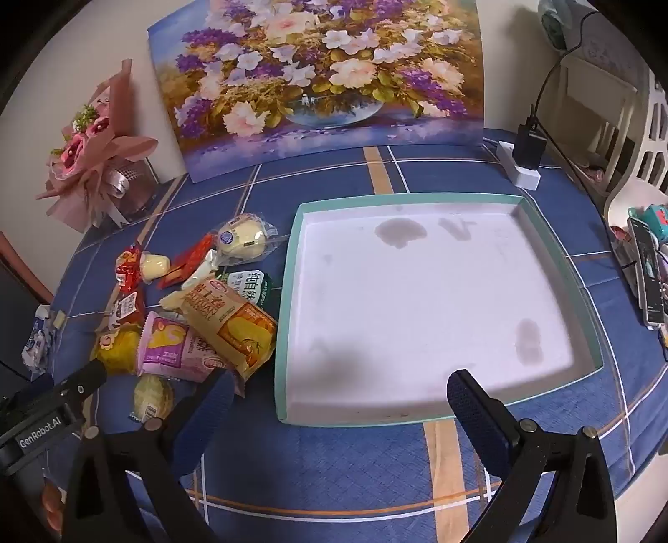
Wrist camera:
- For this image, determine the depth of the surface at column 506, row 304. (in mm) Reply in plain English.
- The surface at column 506, row 304 lies at roughly 214 millimetres from the camera.
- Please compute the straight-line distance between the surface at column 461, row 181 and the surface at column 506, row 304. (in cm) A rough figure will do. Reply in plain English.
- distance from the surface at column 461, row 181 to the surface at column 506, row 304 is roughly 21 centimetres
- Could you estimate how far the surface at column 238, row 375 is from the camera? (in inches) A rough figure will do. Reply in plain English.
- The z-distance from the camera to the surface at column 238, row 375 is 8 inches.
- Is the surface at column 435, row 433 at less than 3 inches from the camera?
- no
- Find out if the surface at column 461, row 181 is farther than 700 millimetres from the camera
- no
